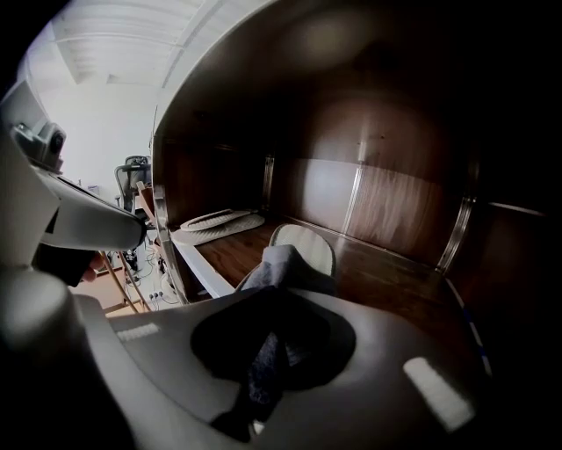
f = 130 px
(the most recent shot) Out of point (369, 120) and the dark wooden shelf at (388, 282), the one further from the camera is point (369, 120).
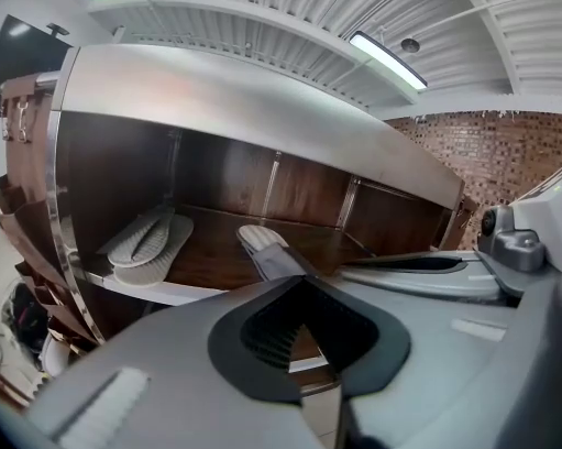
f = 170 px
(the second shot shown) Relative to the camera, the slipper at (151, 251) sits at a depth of 259mm.
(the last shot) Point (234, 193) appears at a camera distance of 580mm.
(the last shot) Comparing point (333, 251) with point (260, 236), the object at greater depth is point (333, 251).
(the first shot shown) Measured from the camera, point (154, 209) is 264mm away.
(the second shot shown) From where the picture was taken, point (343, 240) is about 619mm away.
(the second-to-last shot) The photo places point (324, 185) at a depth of 431mm.
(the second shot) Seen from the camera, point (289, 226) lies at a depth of 629mm.
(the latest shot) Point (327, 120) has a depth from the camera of 149mm.
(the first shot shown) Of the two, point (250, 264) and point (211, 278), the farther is point (250, 264).
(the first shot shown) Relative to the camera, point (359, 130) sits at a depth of 323mm.
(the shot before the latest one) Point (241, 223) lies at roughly 360mm from the camera.
